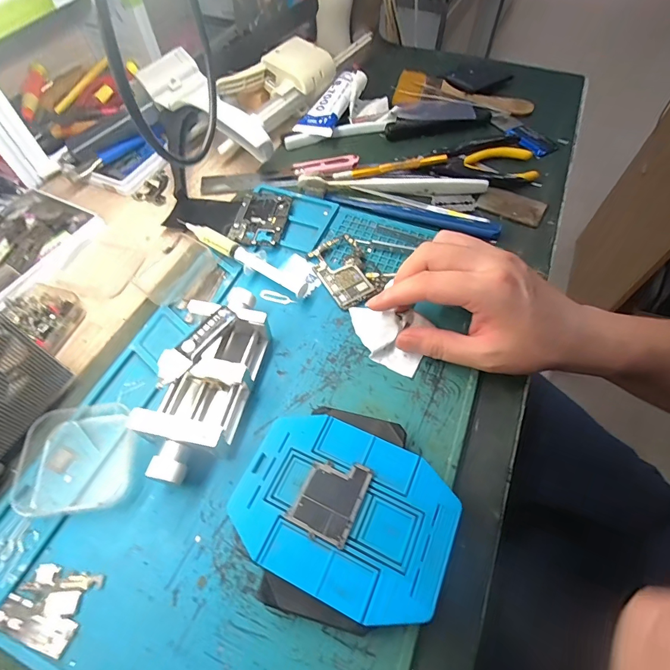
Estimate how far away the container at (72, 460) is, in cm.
23.8
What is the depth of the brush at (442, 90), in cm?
46.6
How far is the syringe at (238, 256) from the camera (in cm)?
32.9
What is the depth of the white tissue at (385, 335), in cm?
28.8
